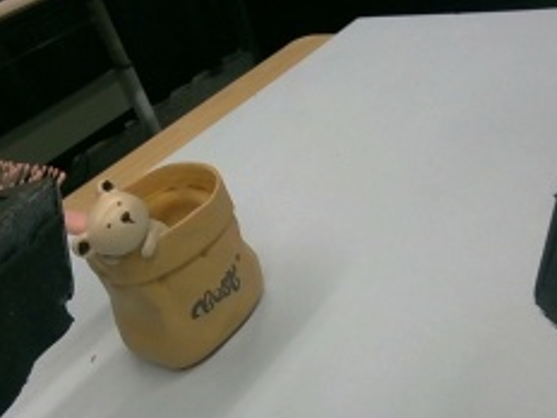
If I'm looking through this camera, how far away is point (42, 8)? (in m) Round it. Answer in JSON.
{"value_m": 1.07}
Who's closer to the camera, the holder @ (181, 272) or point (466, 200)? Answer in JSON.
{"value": "holder @ (181, 272)"}
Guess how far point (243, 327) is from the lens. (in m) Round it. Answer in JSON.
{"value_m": 0.28}
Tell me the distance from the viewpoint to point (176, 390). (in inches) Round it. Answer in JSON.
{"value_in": 10}
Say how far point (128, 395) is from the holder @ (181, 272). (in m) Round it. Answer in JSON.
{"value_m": 0.08}
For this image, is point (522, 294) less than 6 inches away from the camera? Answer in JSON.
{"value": false}
